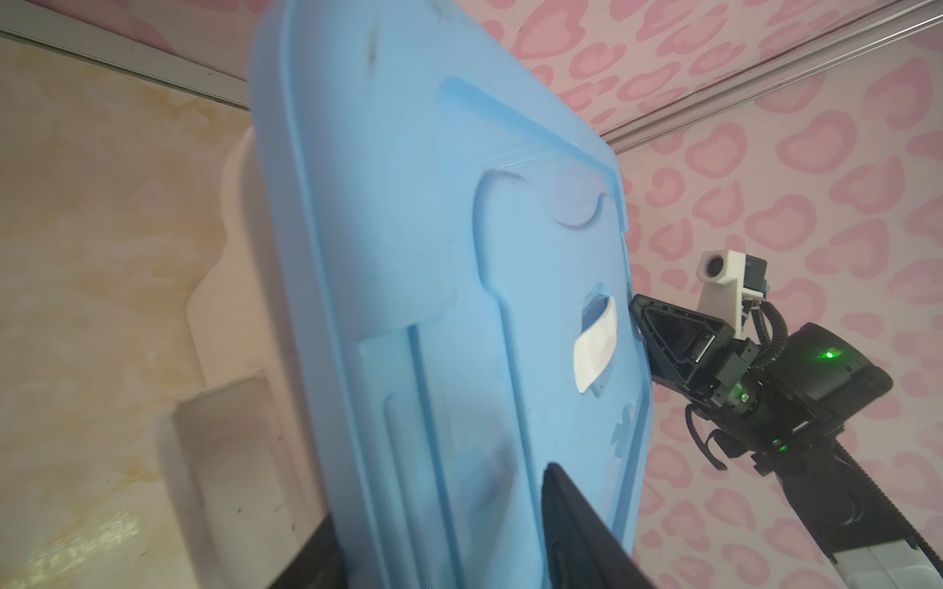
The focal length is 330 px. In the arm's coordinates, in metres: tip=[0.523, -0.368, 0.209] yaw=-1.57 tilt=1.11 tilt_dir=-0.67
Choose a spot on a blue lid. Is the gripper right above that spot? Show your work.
Blue lid: at (443, 187)
Where the gripper would land: (455, 484)
Error right in the image: about -0.028 m
Error up in the image: about 0.070 m
Image right, in the arm's axes = (cos(yaw), sin(yaw)) = (cos(-1.57), sin(-1.57)) = (0.001, -1.000)
Image up, in the arm's axes = (-sin(yaw), cos(yaw)) = (1.000, 0.001)
Move = error right * image right + error up * image up = -0.028 * (0.001, -1.000) + 0.070 * (1.000, 0.001) = (0.070, 0.028) m
Goal = tip + move = (0.523, -0.368) + (0.070, 0.028) = (0.593, -0.340) m
Distance to move = sqrt(0.070^2 + 0.028^2) = 0.075 m
Lined up (within 0.02 m)? 0.075 >= 0.02, so no
